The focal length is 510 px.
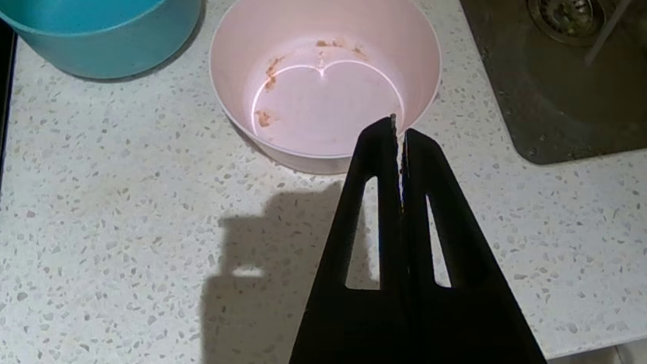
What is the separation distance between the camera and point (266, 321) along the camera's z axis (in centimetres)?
26.1

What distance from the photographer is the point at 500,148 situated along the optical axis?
295 millimetres

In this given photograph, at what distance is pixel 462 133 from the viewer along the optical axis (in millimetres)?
299

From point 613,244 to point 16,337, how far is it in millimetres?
316

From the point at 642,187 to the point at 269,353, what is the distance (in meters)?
0.230

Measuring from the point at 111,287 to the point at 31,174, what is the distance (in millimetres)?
84

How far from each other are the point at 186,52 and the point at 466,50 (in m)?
0.179

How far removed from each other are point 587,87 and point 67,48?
1.821ft

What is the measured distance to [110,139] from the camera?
29.7 cm

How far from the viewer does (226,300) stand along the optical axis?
265mm

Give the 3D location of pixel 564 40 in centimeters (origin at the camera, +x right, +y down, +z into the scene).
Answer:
(30.1, -17.7, 61.3)

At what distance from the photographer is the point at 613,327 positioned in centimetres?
25.9

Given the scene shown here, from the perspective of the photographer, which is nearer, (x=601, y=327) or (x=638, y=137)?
(x=601, y=327)

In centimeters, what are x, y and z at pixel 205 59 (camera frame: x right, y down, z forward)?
(-7.4, -7.7, 31.8)

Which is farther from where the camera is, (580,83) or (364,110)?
(580,83)

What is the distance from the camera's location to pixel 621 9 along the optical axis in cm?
57.1

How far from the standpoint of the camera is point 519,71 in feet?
1.956

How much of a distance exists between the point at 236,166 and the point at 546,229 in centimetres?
17.7

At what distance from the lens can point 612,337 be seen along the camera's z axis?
258 mm

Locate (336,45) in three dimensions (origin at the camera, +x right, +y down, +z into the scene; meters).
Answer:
(0.008, -0.086, 0.317)

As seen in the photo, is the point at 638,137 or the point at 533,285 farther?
the point at 638,137
